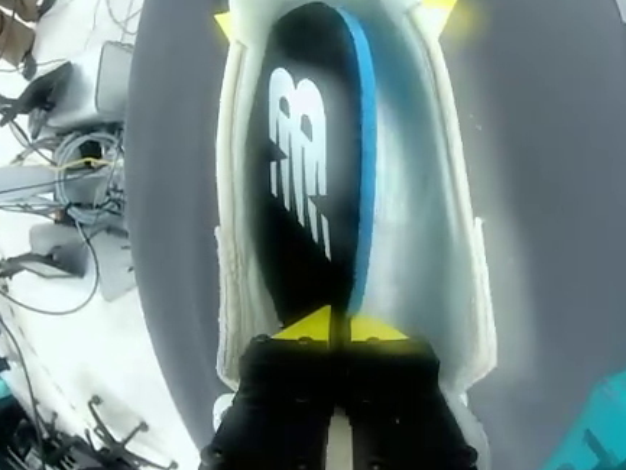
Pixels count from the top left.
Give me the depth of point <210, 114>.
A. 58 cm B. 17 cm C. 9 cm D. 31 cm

B. 17 cm

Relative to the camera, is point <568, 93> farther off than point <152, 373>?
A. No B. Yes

A. No

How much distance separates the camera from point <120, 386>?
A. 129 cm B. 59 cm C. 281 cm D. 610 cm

A. 129 cm

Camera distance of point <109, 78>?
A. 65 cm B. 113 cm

A. 65 cm

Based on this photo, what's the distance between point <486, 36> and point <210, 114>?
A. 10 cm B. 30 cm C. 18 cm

C. 18 cm

